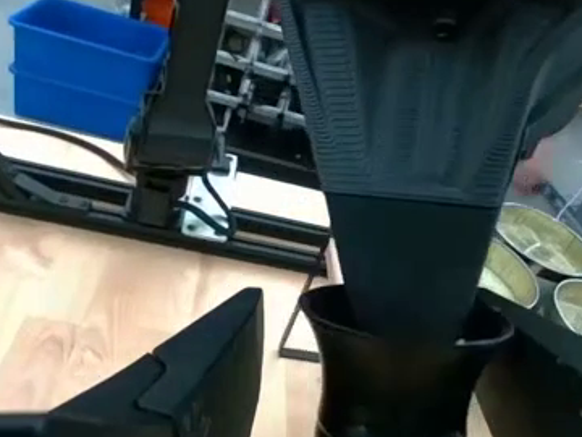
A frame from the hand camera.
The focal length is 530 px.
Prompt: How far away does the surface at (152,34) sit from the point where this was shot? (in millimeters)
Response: 2317 millimeters, roughly.

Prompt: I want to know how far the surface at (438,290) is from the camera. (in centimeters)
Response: Roughly 8 centimeters from the viewpoint.

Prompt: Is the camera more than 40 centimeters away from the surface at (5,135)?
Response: yep

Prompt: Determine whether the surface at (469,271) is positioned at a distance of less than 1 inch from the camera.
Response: nope

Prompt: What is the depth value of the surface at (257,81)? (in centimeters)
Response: Somewhere near 226 centimeters.

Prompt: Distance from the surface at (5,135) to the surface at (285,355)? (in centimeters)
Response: Around 45 centimeters, point to point.

